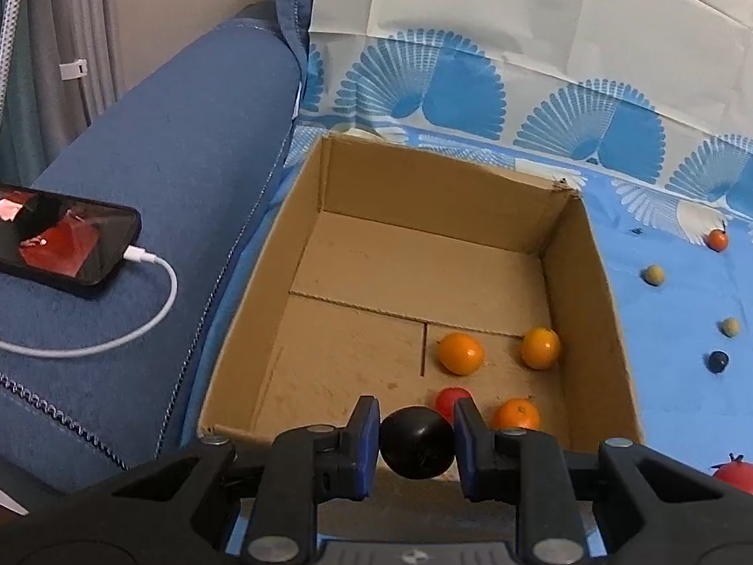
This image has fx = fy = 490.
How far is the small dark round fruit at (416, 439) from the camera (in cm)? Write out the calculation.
Physical span ≈ 2.1 cm
Edges: (416, 406), (416, 479)
Span in the image = 479 - 406 = 73 px
Depth = focal length · physical span / span in the image = 490 · 2.1 / 73 = 14.1 cm
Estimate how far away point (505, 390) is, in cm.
42.4
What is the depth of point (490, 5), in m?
0.615
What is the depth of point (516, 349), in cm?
46.1
